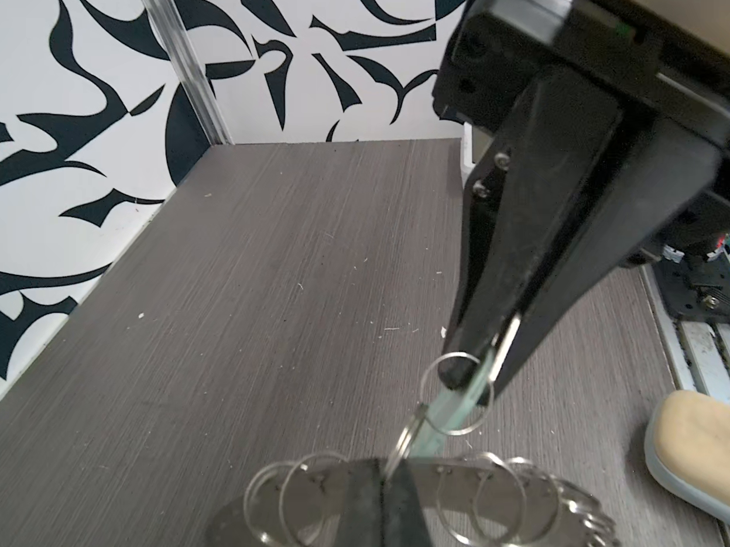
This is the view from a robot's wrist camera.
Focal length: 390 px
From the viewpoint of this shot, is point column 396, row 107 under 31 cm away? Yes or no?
no
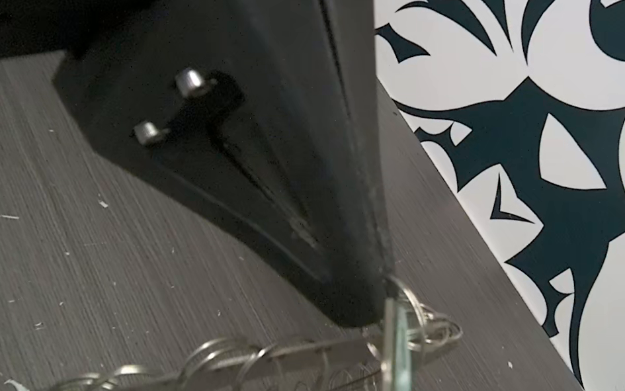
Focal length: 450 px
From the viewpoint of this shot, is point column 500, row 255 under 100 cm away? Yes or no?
yes
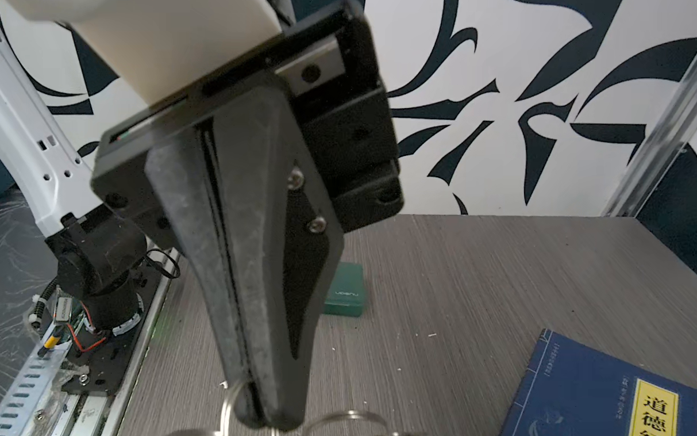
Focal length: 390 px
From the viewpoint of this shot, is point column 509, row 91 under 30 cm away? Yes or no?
no
